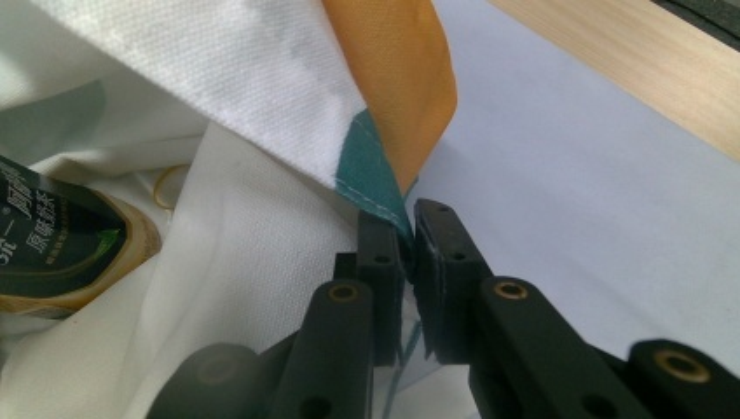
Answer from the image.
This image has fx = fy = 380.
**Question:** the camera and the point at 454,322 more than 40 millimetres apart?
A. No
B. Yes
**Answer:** B

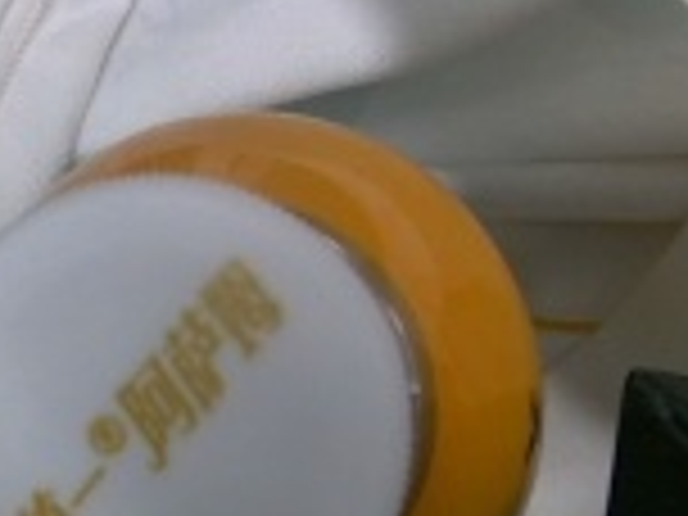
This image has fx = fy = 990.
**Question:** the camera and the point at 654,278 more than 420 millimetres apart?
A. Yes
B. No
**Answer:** B

